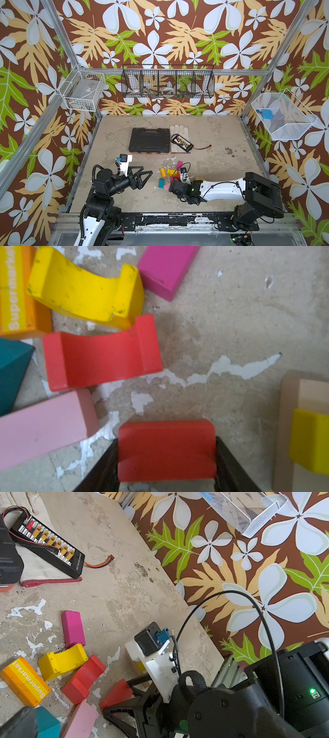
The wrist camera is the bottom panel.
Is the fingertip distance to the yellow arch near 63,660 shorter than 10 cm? No.
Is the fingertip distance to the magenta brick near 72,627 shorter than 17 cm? No.
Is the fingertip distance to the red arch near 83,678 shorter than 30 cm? Yes.
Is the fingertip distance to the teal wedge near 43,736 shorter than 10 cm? No.
